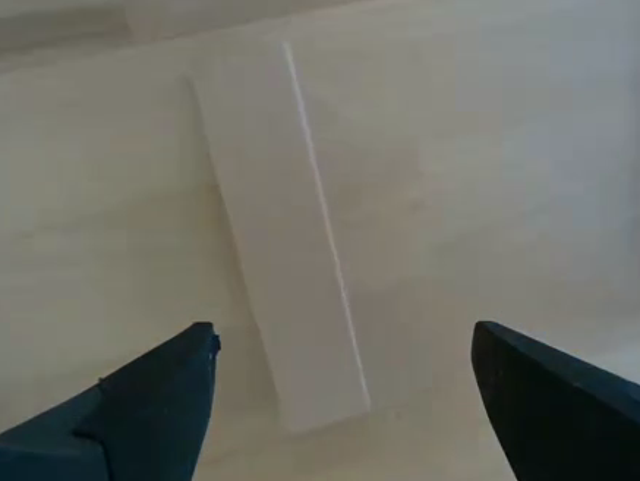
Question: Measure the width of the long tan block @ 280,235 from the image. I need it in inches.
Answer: 1.3 inches

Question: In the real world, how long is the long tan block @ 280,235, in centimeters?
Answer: 13.1 centimeters

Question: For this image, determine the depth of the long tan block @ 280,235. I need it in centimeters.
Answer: 16.1 centimeters

